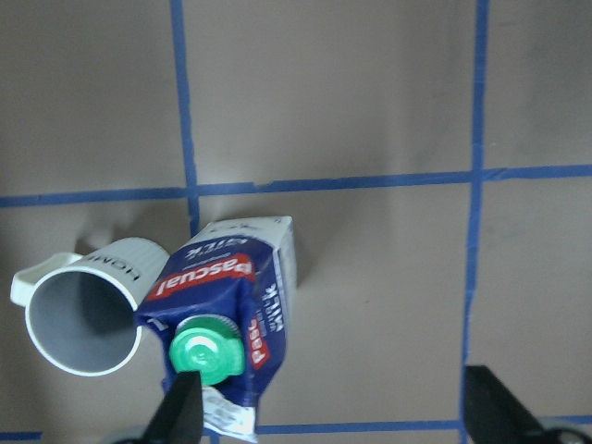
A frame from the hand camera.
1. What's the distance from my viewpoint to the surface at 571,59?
Approx. 13.4in.
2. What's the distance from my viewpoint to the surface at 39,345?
Approx. 12.1in.
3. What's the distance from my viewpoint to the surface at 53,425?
Approx. 16.9in.
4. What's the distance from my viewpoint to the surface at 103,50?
Approx. 13.8in.
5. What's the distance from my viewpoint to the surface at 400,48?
Approx. 13.5in.
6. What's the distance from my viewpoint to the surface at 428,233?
Approx. 14.8in.
